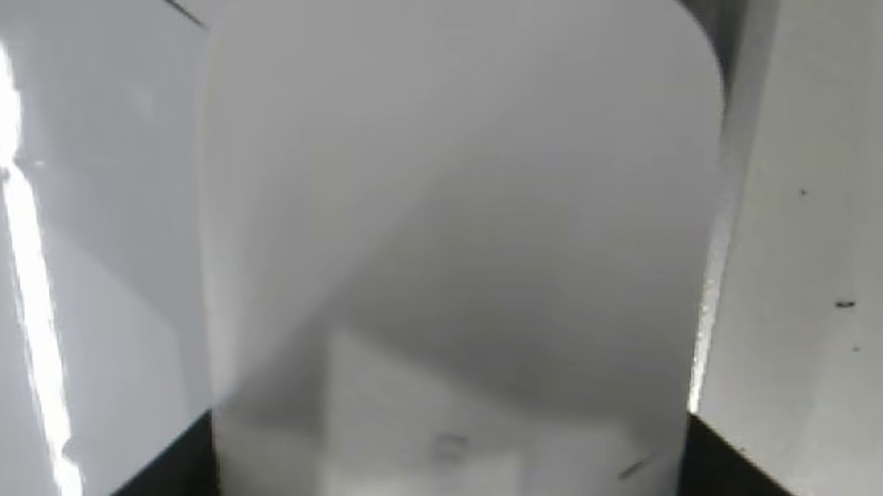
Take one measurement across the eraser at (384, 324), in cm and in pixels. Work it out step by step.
Real size ≈ 6.1 cm
Edge pixels: (208, 324), (696, 324)
Size in the image = 696 − 208 = 488 px
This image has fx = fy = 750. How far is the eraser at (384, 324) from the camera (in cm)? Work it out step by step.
Distance = focal length × real size ÷ size in the image = 750 × 6.1 ÷ 488 = 9.4 cm
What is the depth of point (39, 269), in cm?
14.4
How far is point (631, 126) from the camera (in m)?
0.09
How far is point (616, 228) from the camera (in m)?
0.09
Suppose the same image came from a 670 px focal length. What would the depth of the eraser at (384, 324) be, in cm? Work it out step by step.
Distance = focal length × real size ÷ size in the image = 670 × 6.1 ÷ 488 = 8.4 cm
